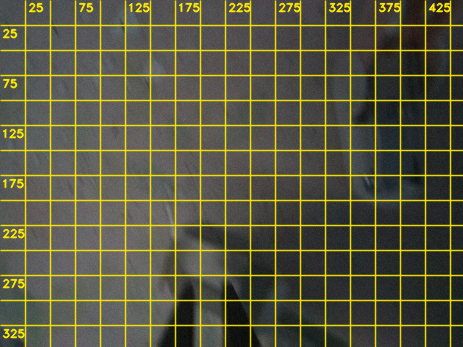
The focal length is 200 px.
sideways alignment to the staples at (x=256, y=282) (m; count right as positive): 0.03
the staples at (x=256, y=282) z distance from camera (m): 0.11
